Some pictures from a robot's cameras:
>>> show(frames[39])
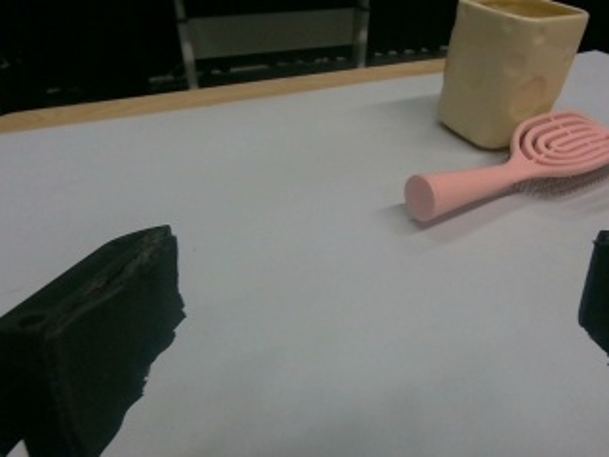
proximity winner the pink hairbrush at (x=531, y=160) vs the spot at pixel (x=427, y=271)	The spot at pixel (x=427, y=271).
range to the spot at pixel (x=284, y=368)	19.8 cm.
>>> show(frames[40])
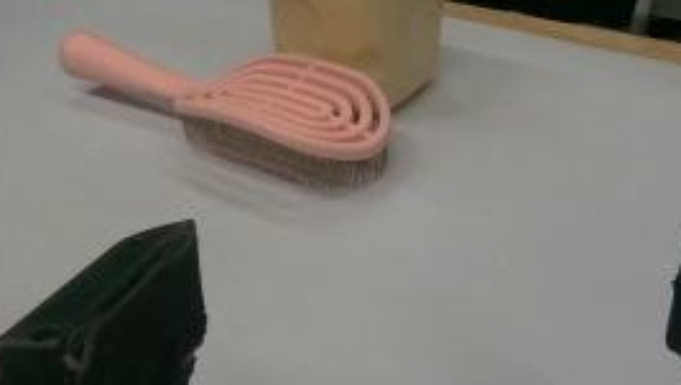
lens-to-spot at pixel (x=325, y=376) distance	18.6 cm.
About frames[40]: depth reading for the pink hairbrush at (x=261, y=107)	27.9 cm.
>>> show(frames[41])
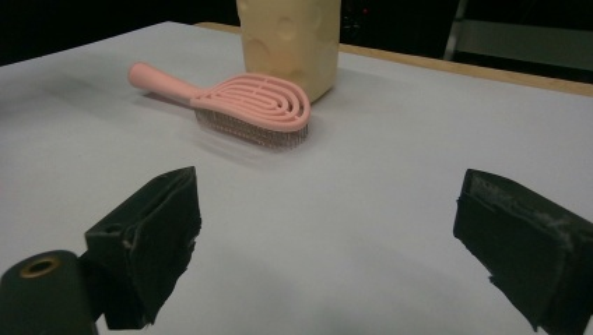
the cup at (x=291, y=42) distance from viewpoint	27.3 cm.
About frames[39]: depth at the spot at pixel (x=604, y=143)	30.5 cm.
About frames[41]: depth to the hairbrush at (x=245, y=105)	26.6 cm.
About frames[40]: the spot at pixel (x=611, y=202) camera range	25.1 cm.
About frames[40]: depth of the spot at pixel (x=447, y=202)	25.9 cm.
